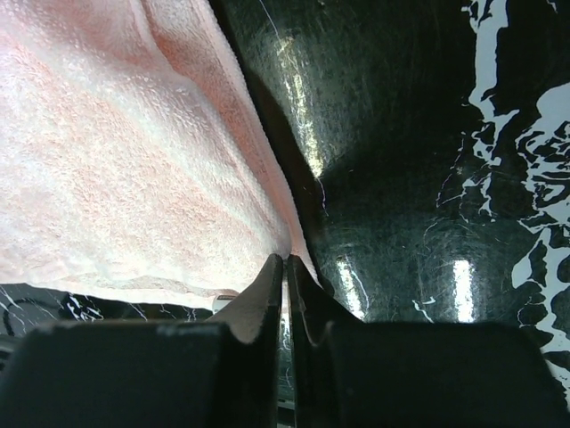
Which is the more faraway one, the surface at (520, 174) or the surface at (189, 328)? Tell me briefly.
The surface at (520, 174), I'd say.
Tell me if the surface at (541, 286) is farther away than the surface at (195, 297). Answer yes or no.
no
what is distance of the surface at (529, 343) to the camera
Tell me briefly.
33 millimeters, roughly.
